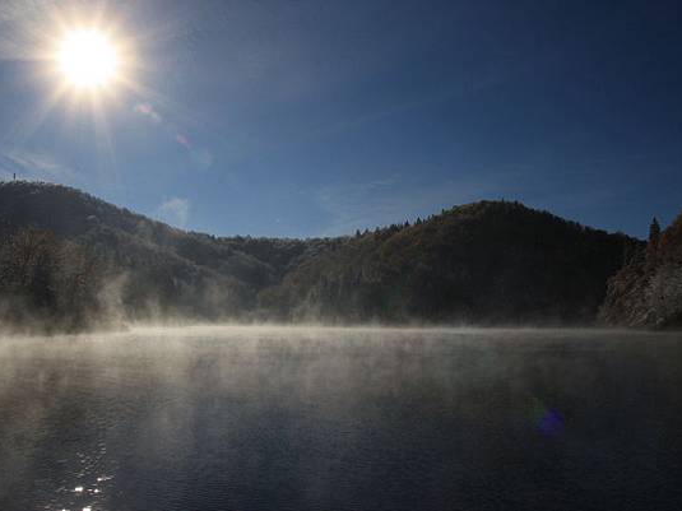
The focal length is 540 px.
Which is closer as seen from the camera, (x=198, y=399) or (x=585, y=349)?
(x=198, y=399)

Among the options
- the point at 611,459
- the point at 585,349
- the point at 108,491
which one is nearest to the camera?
the point at 108,491

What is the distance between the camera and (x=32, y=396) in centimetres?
3257

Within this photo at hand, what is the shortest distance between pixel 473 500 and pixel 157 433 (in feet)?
47.5

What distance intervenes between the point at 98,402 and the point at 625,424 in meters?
28.2

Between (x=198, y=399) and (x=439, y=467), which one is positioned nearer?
(x=439, y=467)

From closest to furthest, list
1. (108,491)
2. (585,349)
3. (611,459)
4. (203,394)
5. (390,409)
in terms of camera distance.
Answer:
(108,491) → (611,459) → (390,409) → (203,394) → (585,349)

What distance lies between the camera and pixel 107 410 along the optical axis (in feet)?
93.7

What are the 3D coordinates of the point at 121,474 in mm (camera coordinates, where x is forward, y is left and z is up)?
(18322, 7516, -7524)

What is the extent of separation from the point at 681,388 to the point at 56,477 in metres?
36.7

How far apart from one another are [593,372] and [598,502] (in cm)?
3311

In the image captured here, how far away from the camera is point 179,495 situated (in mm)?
16209

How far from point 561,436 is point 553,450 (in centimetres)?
250

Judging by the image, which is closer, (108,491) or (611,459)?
(108,491)

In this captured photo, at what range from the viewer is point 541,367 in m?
50.2

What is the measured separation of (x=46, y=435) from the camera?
76.9 feet

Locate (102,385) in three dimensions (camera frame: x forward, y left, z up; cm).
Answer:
(3794, 1692, -925)

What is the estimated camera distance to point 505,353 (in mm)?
67093

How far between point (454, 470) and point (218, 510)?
835cm

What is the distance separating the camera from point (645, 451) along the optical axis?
21.2 m

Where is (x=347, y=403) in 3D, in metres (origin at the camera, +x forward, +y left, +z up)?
(31.24, -0.37, -8.62)

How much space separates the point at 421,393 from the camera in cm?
3480

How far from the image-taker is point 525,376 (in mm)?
43439
